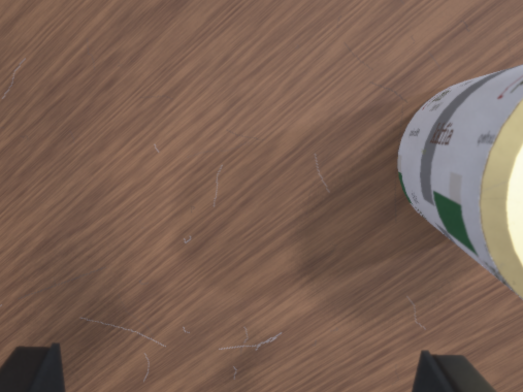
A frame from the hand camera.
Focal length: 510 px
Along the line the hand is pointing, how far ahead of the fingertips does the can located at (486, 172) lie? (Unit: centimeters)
2.3 centimeters

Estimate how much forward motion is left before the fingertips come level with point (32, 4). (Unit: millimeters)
182 millimeters

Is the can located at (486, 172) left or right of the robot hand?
right

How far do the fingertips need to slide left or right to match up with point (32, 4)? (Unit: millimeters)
left: 92 millimeters

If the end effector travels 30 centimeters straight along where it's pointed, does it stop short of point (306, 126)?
no

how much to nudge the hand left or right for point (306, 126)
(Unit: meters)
right: 0.037 meters

